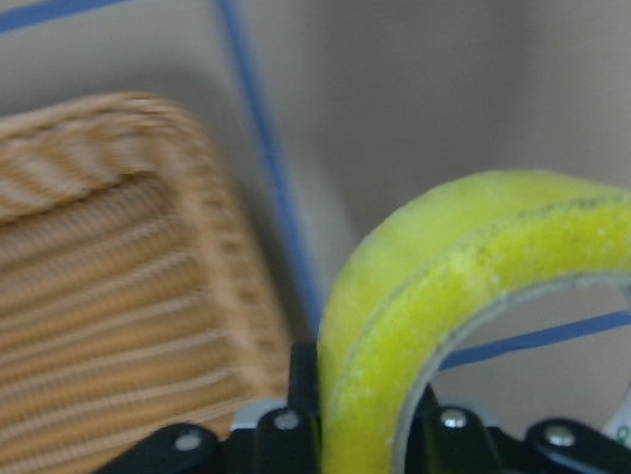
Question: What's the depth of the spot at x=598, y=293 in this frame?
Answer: 32.5 cm

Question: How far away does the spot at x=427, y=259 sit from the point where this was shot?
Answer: 10.9 cm

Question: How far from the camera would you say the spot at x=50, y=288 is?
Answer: 29.9 cm

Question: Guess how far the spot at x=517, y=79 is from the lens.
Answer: 29.8 cm

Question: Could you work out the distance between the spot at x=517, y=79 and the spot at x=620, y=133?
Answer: 6.6 cm

